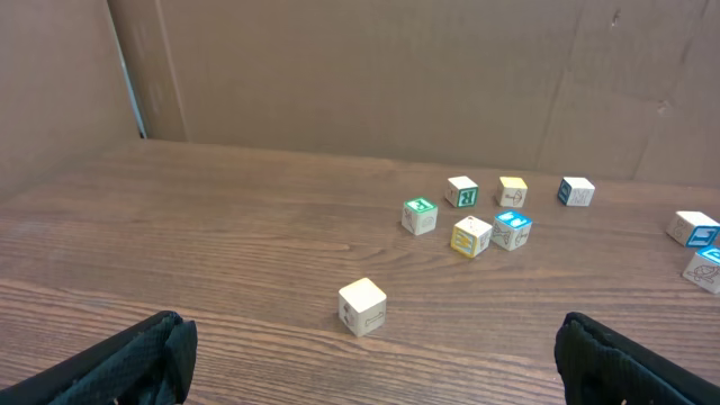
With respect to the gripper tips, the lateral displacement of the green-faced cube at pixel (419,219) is 2.6 inches to the right.
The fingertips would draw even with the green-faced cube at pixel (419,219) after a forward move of 11.6 inches.
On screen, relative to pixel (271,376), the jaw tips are higher.
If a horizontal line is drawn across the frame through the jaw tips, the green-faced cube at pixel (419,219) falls above it.
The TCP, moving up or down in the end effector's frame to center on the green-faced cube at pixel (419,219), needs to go 5.0 inches down.
